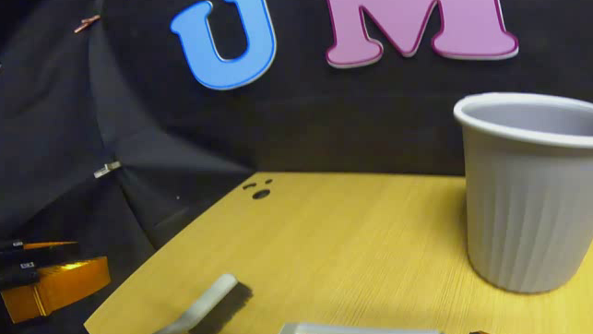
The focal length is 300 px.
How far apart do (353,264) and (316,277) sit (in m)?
0.060

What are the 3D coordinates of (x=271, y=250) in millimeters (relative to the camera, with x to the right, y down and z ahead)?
(-48, 160, 495)

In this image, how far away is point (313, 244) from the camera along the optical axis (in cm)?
48.2

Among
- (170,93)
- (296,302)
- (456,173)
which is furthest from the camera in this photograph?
(170,93)

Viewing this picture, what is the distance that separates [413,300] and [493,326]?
0.111 metres

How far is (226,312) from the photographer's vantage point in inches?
15.21

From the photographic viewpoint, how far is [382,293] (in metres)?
0.340

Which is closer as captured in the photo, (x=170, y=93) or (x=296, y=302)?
(x=296, y=302)

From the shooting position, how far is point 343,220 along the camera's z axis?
1.719ft

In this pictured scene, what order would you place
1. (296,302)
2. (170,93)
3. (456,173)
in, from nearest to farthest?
(296,302) → (456,173) → (170,93)

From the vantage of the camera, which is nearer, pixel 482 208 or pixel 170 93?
pixel 482 208

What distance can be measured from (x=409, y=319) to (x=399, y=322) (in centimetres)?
1.3

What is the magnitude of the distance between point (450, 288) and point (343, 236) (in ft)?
0.693

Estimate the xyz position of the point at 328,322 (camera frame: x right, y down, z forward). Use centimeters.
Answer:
(2.9, 21.7, 32.1)

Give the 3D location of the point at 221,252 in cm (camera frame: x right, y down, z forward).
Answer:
(-14.9, 17.2, 52.9)

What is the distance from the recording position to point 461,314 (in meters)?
0.265

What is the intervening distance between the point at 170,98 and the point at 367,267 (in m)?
0.772

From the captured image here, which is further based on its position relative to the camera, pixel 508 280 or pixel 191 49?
pixel 191 49

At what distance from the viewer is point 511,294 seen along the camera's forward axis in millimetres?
261

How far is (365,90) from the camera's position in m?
0.562

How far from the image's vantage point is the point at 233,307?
0.392 meters

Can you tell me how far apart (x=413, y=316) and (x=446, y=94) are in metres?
0.426

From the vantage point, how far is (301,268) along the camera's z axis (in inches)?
17.11
